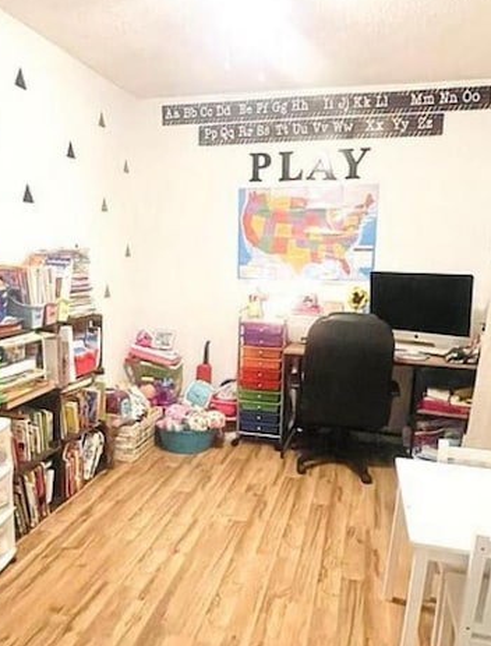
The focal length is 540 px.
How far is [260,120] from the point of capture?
3.93 metres

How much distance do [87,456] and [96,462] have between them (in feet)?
0.42

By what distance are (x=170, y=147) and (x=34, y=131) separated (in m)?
1.34

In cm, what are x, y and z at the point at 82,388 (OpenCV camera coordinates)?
(-94, 38, 306)

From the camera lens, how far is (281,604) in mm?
2094

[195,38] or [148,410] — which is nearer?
[195,38]

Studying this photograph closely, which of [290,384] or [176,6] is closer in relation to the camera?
[176,6]

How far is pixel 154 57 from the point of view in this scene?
3.24m

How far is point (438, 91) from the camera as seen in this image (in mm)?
3694

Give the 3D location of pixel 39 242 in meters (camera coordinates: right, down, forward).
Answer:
(-1.15, -0.44, 3.01)

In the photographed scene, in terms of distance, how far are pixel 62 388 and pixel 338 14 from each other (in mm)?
2285

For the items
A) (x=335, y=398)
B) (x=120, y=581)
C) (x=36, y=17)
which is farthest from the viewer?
(x=335, y=398)

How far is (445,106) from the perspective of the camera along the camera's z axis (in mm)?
3692

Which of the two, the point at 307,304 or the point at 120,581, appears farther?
the point at 307,304

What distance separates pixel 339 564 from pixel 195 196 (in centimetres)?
278

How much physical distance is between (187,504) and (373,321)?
4.78ft

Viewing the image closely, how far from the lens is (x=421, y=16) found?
2.69m

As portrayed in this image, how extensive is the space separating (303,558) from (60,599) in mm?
1060

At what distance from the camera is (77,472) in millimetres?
3004

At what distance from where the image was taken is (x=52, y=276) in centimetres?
277

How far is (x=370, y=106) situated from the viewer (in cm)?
378

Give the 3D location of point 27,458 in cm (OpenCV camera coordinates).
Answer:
(-105, 66, 254)

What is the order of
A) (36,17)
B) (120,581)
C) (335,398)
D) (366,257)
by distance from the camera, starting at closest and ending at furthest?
(120,581) → (36,17) → (335,398) → (366,257)
